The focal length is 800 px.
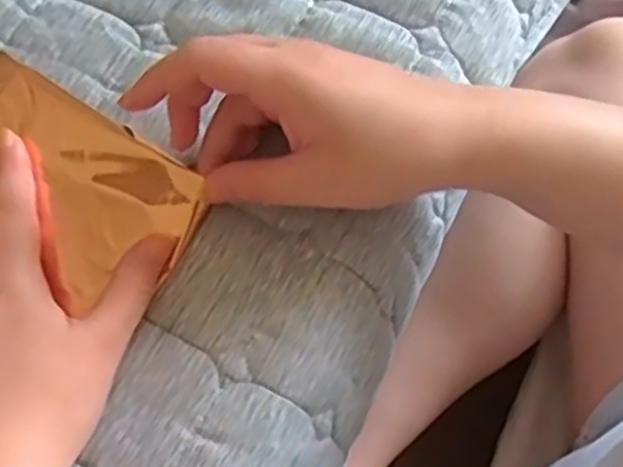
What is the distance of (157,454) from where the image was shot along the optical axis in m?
0.353

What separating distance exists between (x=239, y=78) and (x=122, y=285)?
106 millimetres

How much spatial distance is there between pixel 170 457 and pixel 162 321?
2.37 inches

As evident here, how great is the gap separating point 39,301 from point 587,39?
1.524 feet

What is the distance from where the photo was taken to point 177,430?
0.356 metres

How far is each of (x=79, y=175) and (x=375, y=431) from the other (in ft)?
1.083

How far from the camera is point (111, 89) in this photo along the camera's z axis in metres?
0.417

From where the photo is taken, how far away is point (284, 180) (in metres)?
0.345

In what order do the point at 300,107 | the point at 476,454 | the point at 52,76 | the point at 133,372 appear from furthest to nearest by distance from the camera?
the point at 476,454 > the point at 52,76 > the point at 133,372 > the point at 300,107

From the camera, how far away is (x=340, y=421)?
1.306 ft

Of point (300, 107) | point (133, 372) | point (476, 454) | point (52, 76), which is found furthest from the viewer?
point (476, 454)

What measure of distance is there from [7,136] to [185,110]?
93 mm

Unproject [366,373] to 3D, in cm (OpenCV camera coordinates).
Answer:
(2.8, 7.0, 40.5)

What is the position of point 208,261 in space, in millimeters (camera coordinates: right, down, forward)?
(-48, 13, 379)

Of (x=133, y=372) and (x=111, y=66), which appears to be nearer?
(x=133, y=372)

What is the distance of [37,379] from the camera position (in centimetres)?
32.9

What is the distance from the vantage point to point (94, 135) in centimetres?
39.4

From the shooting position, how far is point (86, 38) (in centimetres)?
42.6

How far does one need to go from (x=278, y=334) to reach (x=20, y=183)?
0.143m

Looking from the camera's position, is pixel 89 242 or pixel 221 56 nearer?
pixel 221 56

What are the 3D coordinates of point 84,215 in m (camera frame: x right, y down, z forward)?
(-0.108, -0.009, 0.389)

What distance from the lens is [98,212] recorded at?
389mm

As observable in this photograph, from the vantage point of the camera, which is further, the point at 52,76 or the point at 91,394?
the point at 52,76
